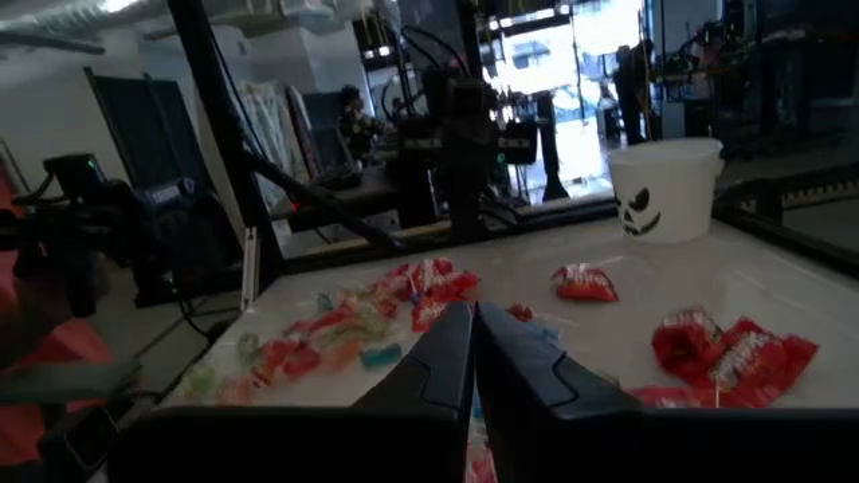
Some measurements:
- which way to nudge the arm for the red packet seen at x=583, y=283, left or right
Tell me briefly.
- Right.
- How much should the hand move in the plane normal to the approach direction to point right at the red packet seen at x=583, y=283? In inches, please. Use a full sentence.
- It's 6.2 inches to the right and 6.3 inches down in the gripper's frame.
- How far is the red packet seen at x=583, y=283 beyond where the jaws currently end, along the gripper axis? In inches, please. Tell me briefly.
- Around 13.8 inches to go.
